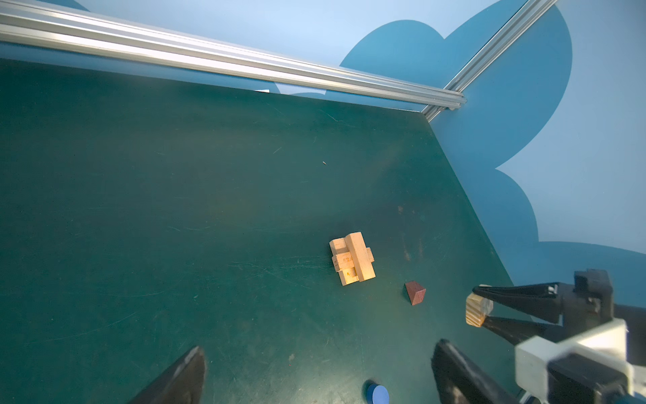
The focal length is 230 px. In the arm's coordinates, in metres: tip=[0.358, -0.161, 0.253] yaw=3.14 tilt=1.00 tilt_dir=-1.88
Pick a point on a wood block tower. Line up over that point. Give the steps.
Wood block tower: pixel (351, 258)
Where the gripper would land: (237, 350)
Offset right in the picture: about 0.160 m
Offset up in the picture: about 0.122 m
Picture right, in the arm's axes = (cos(yaw), sin(yaw)) = (cos(3.14), sin(3.14)) = (-1.000, 0.002)
Picture up, in the arm's axes = (-sin(yaw), cos(yaw)) = (-0.002, -1.000)
Move = offset right * picture right + offset up * picture up = 0.160 * (-1.000, 0.002) + 0.122 * (-0.002, -1.000) = (-0.160, -0.122) m
Goal = tip + move = (0.358, -0.161) + (-0.160, -0.122) = (0.198, -0.283) m
Distance to move = sqrt((-0.160)^2 + (-0.122)^2) = 0.201 m
Lined up before moving (within 0.02 m)? 0.201 >= 0.02, so no
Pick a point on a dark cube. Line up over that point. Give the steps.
Dark cube: pixel (415, 292)
Where the gripper would land: (237, 350)
Offset right in the picture: about 0.309 m
Offset up in the picture: about 0.085 m
Picture right, in the arm's axes = (cos(yaw), sin(yaw)) = (cos(3.14), sin(3.14)) = (-1.000, 0.002)
Picture up, in the arm's axes = (-sin(yaw), cos(yaw)) = (-0.002, -1.000)
Move = offset right * picture right + offset up * picture up = 0.309 * (-1.000, 0.002) + 0.085 * (-0.002, -1.000) = (-0.309, -0.084) m
Goal = tip + move = (0.358, -0.161) + (-0.309, -0.084) = (0.049, -0.245) m
Distance to move = sqrt((-0.309)^2 + (-0.084)^2) = 0.320 m
Lined up before moving (within 0.02 m)? 0.320 >= 0.02, so no
